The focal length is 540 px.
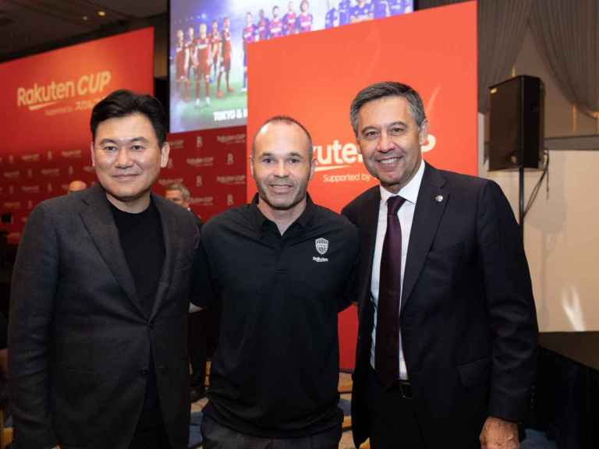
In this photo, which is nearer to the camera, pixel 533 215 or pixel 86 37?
pixel 533 215

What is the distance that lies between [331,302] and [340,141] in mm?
2271

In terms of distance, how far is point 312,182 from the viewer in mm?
4010

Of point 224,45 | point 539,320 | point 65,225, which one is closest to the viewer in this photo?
point 65,225

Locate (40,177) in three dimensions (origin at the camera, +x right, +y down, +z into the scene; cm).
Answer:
(-444, -81, 905)

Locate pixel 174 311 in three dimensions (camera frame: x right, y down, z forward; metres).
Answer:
(-0.39, 0.27, 1.67)

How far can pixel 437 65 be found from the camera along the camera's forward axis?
353cm

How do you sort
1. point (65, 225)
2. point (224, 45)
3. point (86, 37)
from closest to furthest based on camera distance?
point (65, 225)
point (224, 45)
point (86, 37)

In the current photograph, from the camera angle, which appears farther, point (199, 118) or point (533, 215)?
point (199, 118)

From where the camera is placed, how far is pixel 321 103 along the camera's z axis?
3.95m

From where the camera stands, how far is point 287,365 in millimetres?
1679

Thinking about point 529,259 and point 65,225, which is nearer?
point 65,225

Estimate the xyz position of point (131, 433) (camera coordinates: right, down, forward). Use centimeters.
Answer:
(-49, 61, 154)

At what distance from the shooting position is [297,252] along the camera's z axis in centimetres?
175

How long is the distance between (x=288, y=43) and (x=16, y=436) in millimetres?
3340

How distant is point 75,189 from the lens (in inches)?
231

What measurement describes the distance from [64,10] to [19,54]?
3.38 m

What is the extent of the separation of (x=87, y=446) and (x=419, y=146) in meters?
1.41

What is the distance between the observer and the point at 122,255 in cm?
156

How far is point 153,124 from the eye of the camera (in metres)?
1.68

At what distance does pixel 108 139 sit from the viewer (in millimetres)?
1623

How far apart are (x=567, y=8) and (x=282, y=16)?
4.00 m

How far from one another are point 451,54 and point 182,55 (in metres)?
4.77
